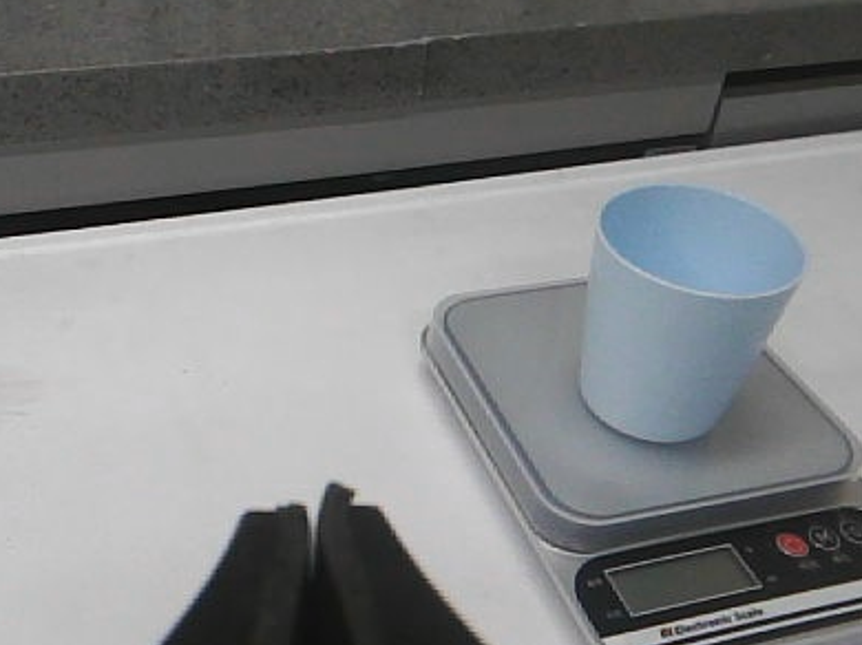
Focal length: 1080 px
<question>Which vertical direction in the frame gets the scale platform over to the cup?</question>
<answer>up</answer>
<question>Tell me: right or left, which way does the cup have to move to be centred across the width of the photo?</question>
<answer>left</answer>
